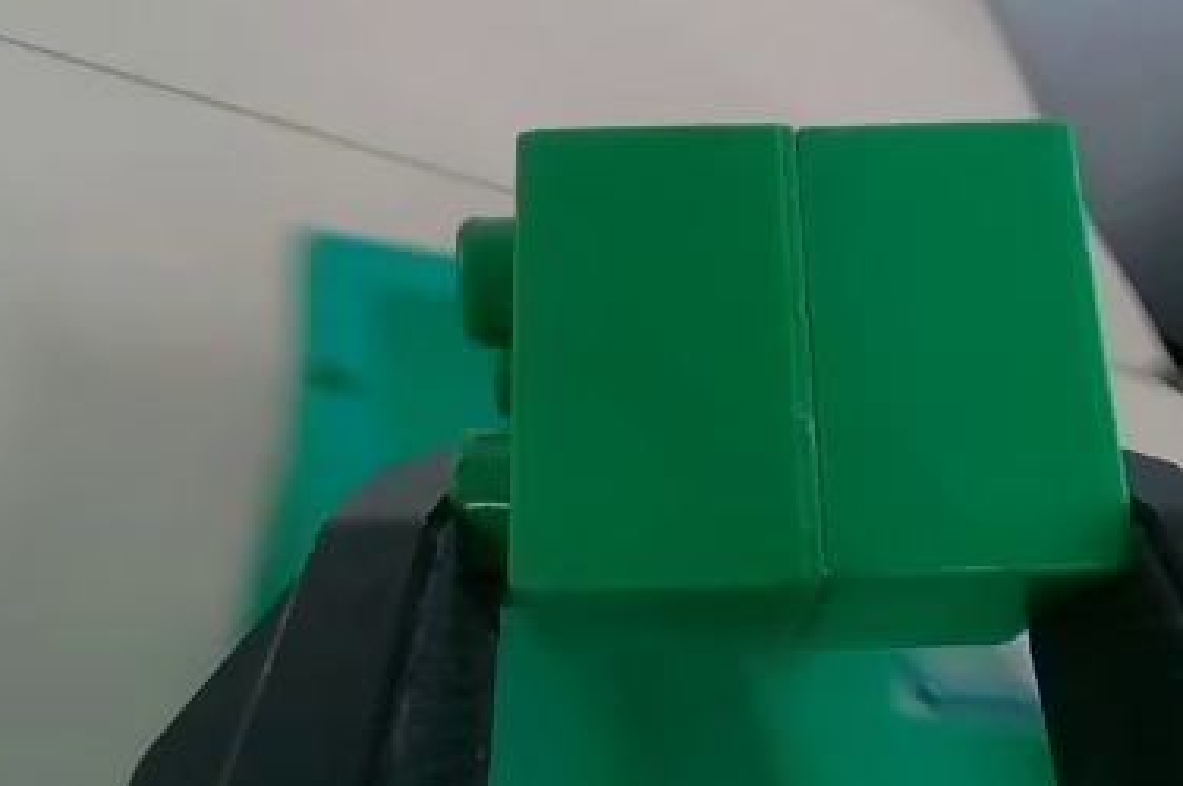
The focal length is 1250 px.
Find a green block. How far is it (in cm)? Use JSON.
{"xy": [961, 394], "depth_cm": 8.0}
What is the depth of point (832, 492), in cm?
7.8
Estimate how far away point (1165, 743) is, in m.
0.07
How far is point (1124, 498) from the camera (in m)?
0.08
